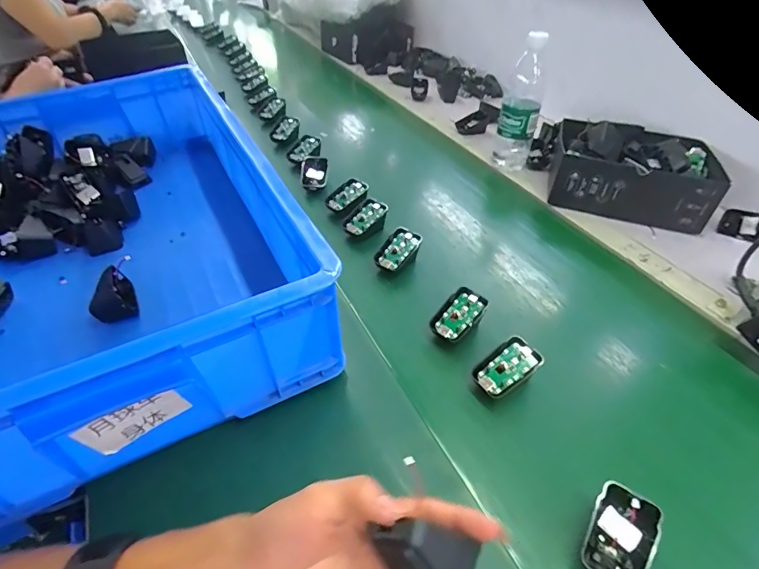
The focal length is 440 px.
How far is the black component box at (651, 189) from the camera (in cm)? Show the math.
Opposite edges: (553, 154), (727, 192)
True size ~ 30.3 cm
Size in the image = sqrt((727 - 553)**2 + (192 - 154)**2) = 178 px
Depth = focal length * true size / size in the image = 440 * 30.3 / 178 = 74.9 cm
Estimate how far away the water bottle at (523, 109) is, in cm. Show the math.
Opposite edges: (539, 31), (506, 170)
True size ~ 25.4 cm
Size in the image = sqrt((539 - 506)**2 + (170 - 31)**2) = 143 px
Depth = focal length * true size / size in the image = 440 * 25.4 / 143 = 78.2 cm
